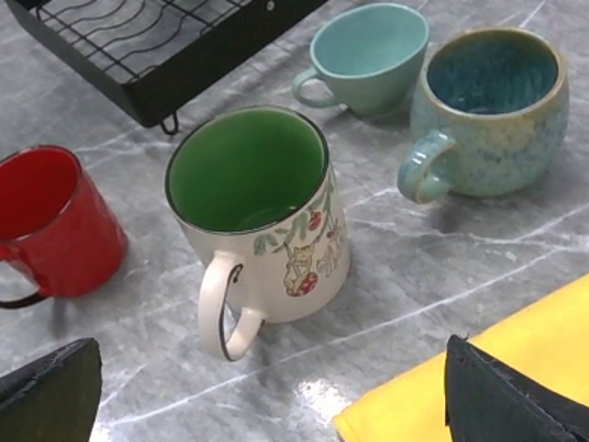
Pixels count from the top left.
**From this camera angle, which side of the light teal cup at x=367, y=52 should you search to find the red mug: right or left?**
left

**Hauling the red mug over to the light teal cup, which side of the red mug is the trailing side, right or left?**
left

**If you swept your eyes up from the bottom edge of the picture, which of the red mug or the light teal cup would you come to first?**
the red mug

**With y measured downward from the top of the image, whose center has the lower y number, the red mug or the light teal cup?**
the light teal cup

